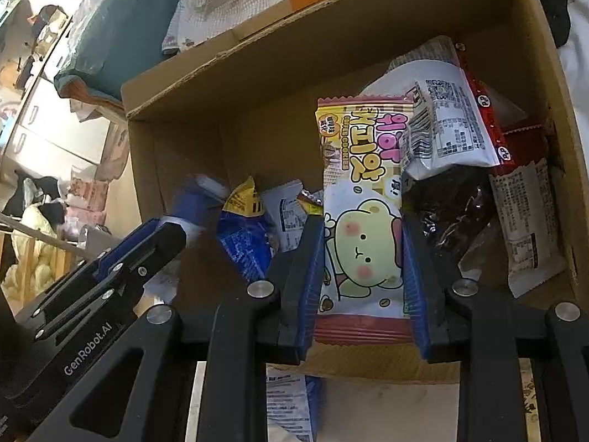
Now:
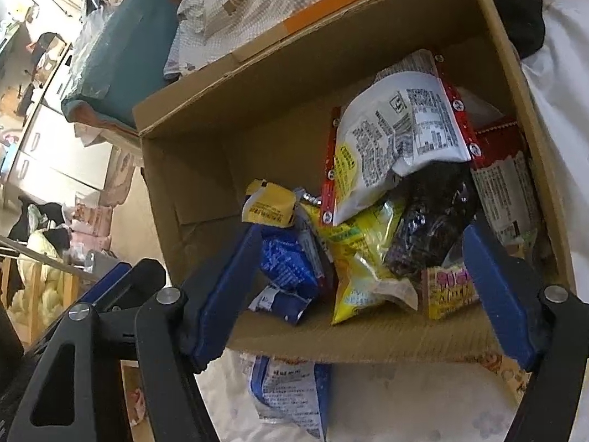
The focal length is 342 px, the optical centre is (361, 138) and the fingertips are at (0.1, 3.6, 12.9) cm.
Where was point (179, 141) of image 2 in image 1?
[170, 124]
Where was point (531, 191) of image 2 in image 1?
[552, 202]
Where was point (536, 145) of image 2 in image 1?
[575, 155]
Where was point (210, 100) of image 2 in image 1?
[205, 80]
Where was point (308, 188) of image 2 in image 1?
[307, 183]
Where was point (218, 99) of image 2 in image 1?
[214, 79]
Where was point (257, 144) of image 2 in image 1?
[254, 130]
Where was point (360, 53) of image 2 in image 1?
[371, 37]
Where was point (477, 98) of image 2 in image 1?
[497, 94]
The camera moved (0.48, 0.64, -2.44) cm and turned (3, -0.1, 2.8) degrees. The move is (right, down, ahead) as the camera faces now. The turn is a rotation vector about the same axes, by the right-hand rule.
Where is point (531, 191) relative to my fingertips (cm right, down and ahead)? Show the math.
Same point in image 1: (552, 202)
Lens distortion: too large to triangulate
Depth: about 19.9 cm
Right of the camera: about 11.0 cm
Down from the camera: about 3.4 cm
Offset = (right, down, depth) - fingertips = (11.0, 3.4, 19.9) - (0.1, 3.6, 12.9) = (10.9, -0.2, 7.0) cm
Between the fingers? no
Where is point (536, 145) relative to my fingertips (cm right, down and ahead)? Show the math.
Same point in image 1: (575, 155)
Lens distortion: too large to triangulate
Depth: about 13.1 cm
Right of the camera: about 7.4 cm
Down from the camera: about 0.3 cm
Offset = (right, down, depth) - fingertips = (7.4, 0.3, 13.1) - (0.1, 3.6, 12.9) = (7.3, -3.3, 0.2) cm
Between the fingers? no
